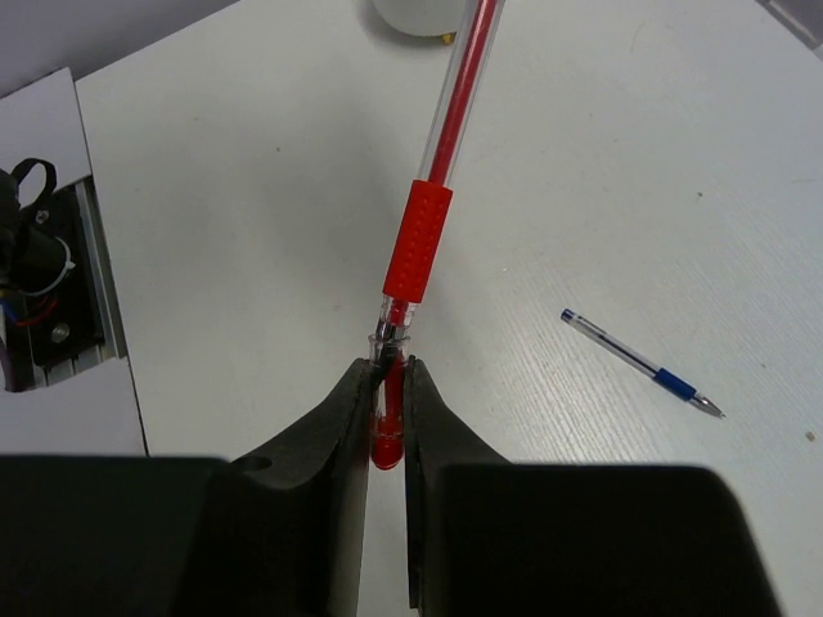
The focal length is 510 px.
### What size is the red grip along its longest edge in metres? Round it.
Roughly 0.03 m

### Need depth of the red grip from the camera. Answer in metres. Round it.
Roughly 0.12 m

